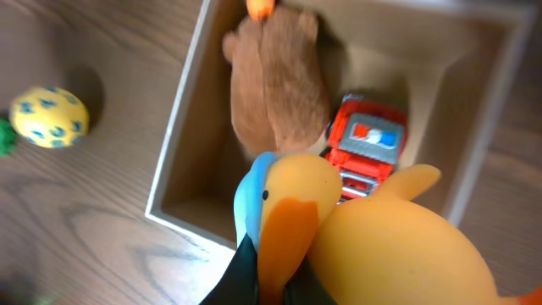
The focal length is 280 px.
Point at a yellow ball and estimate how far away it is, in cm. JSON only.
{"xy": [47, 113], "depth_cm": 26.7}
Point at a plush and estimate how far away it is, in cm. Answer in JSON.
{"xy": [279, 91], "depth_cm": 18.0}
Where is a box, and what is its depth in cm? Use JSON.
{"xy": [426, 54], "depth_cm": 21.6}
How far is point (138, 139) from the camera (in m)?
0.30
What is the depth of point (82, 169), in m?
0.32
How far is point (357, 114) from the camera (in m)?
0.20
